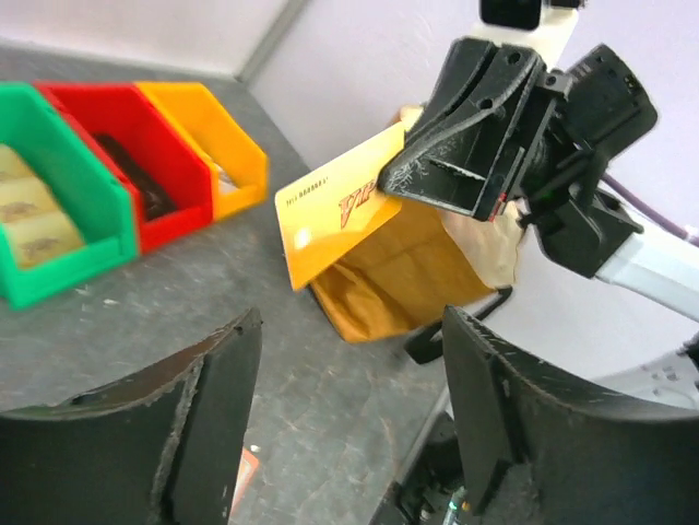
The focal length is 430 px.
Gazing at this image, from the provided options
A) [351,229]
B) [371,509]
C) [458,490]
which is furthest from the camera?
[458,490]

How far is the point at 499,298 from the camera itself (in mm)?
556

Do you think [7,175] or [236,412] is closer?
[236,412]

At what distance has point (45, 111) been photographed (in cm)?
39.3

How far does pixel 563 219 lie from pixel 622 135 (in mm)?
70

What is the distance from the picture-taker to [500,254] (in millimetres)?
557

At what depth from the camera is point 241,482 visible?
40.2 cm

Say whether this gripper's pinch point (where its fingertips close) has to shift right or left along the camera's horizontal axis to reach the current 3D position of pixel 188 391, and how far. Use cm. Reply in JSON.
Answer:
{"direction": "left", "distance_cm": 3.1}

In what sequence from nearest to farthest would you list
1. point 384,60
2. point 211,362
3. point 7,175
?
1. point 211,362
2. point 7,175
3. point 384,60

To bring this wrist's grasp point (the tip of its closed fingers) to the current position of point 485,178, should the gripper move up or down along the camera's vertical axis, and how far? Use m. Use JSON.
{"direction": "up", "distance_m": 0.071}

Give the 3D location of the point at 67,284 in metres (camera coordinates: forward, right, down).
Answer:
(0.366, -0.249, 0.018)

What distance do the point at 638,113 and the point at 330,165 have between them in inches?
9.47

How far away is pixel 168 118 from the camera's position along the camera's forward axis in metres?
0.510

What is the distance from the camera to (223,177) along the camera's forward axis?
625 mm

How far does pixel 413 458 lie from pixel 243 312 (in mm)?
301

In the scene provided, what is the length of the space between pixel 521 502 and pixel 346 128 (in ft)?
2.719

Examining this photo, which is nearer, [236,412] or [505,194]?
[236,412]

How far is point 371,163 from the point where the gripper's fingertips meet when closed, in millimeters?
93

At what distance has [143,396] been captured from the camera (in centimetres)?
7.4

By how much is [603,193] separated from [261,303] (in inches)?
15.74

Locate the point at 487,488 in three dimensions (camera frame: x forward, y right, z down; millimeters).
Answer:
(98, 30, 52)

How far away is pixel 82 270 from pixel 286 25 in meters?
0.663

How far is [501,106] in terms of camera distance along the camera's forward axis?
246 millimetres

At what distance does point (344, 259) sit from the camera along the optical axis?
0.588 metres

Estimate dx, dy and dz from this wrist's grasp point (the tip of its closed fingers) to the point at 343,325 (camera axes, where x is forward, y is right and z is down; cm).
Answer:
(46.9, -1.6, 6.9)

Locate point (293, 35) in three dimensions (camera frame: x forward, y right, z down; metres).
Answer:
(0.843, -0.125, -0.452)
